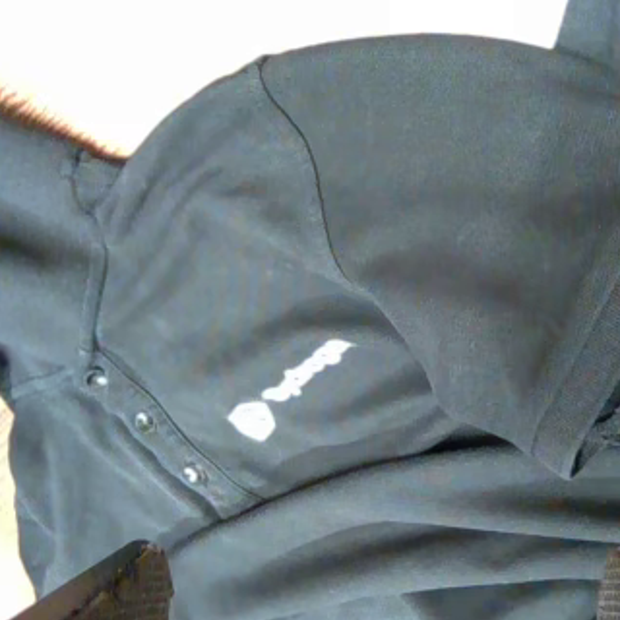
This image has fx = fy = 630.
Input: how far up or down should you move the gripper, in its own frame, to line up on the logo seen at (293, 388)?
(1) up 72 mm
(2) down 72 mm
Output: (2)
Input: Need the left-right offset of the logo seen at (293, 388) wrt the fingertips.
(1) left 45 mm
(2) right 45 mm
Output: (1)
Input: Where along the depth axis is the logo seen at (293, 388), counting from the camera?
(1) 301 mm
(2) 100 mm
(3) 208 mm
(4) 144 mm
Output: (1)
